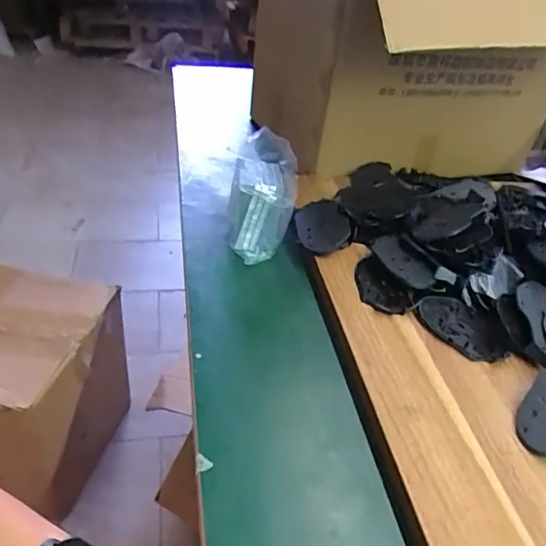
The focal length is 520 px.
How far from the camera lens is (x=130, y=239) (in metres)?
2.018

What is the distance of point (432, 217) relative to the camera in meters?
0.743

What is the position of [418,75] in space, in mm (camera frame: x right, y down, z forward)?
(218, -297, 788)

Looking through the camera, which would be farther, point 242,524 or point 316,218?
point 316,218

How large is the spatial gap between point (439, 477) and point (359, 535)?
0.090m

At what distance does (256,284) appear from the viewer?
2.368 feet

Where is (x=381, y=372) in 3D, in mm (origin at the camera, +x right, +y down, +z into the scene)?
(118, 109, 570)

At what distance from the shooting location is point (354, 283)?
25.95 inches

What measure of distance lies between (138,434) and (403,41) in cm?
110.3

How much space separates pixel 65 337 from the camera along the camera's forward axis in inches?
41.07

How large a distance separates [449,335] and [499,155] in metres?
0.587

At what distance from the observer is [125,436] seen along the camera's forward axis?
1342 mm

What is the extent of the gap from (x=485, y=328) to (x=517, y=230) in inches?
7.21

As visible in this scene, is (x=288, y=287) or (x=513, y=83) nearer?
(x=288, y=287)

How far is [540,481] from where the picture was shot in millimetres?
498

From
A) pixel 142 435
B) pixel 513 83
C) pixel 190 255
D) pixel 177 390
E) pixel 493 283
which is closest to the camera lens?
pixel 493 283

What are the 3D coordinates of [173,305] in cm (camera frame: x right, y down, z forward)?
(-33.0, 10.7, 173.4)

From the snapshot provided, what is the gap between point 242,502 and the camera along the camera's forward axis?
18.63 inches

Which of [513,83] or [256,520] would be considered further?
[513,83]

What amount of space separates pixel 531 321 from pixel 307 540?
364mm

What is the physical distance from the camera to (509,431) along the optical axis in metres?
0.533

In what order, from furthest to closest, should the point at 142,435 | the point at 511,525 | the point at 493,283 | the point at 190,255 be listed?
the point at 142,435
the point at 190,255
the point at 493,283
the point at 511,525

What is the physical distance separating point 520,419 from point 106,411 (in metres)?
1.089
